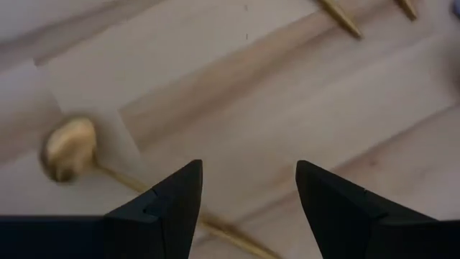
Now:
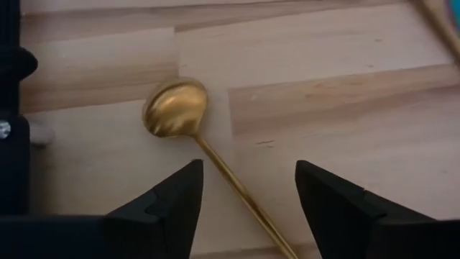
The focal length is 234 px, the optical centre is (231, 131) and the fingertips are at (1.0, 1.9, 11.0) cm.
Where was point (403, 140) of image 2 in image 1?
[296, 98]
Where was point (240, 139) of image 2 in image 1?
[147, 153]
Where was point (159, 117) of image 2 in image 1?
[56, 162]
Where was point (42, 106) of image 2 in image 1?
out of view
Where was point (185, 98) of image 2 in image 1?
[77, 134]
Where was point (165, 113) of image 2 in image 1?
[61, 155]
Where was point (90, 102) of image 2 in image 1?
out of view
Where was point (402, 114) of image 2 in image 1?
[289, 74]
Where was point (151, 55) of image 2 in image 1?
[22, 99]
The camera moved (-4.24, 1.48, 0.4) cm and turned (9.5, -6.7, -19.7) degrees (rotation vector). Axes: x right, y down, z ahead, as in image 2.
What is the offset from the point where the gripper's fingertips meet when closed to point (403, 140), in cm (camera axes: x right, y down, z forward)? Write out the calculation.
Match in image 1: (296, 98)
Lens distortion: small
With the camera's turn undone = (296, 98) rotated by (-9.5, 6.7, 19.7) degrees = (327, 165)
Parallax in x = 327 - 403 = -76 px
Pixels from centre = 327 - 231 = 96 px
Depth = (focal length * move right - pixels from centre * move ahead) / parallax = (234 * (-4.24) - 96 * 0.4) / (-76) = (-992.16 - 38.4) / (-76) = -1030.56 / (-76) = 13.6 cm
Right of the camera ≈ 10.2 cm
Down from the camera ≈ 0.5 cm
From the fingertips = (right, down, depth) - fingertips = (10.2, 0.5, 13.6) - (1.0, 1.9, 11.0) = (9.2, -1.4, 2.6) cm
Between the fingers? no
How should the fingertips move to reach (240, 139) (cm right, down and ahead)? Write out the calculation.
Match in image 1: (147, 153)
Lens distortion: small
With the camera's turn undone = (147, 153) rotated by (-9.5, 6.7, 19.7) degrees = (166, 166)
Parallax in x = 166 - 240 = -74 px
Pixels from centre = 166 - 231 = -65 px
Depth = (focal length * move right - pixels from centre * move ahead) / parallax = (234 * (-4.24) - (-65) * 0.4) / (-74) = (-992.16 - (-26)) / (-74) = -966.16 / (-74) = 13.1 cm
Right of the camera = (x - centre x) * depth / focal length = (240 - 231) * 13.1 / 234 = 0.5 cm
Down from the camera = (y - centre y) * depth / focal length = (139 - 131) * 13.1 / 234 = 0.4 cm
From the fingertips = (right, down, depth) - fingertips = (0.5, 0.4, 13.1) - (1.0, 1.9, 11.0) = (-0.5, -1.5, 2.1) cm
Between the fingers? no
